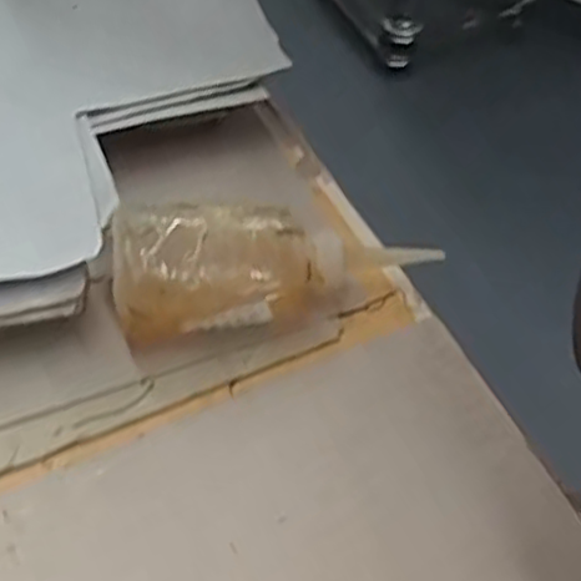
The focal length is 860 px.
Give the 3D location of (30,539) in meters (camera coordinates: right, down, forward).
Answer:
(-0.118, 0.113, 0.387)

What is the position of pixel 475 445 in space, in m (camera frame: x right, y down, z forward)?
(0.089, 0.075, 0.418)

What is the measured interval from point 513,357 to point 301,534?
1377mm

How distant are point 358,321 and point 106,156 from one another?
17.0 cm

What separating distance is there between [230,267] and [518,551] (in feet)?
0.626

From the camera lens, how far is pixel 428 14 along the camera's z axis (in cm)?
146.7

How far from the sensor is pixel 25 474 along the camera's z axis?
15.92 inches

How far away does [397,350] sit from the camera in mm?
444

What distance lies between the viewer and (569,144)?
1678mm

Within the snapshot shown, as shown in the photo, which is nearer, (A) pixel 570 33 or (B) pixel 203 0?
(B) pixel 203 0

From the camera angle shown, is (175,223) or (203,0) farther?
(203,0)

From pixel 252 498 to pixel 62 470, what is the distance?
0.092 m

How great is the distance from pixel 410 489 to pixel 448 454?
26 mm

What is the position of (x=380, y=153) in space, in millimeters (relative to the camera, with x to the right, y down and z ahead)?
(163, -247, 1546)

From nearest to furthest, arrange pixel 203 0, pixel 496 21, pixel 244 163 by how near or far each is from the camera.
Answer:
pixel 244 163 < pixel 203 0 < pixel 496 21

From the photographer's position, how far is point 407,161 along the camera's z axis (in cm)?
157.8

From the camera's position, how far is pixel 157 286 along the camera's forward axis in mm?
404

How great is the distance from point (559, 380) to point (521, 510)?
1.350 meters

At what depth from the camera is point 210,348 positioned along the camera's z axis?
440 mm

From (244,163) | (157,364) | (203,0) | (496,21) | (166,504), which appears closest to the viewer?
(166,504)

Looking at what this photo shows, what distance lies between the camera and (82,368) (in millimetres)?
435

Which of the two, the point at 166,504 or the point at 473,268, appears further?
the point at 473,268

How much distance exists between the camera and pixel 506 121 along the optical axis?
1.619 m
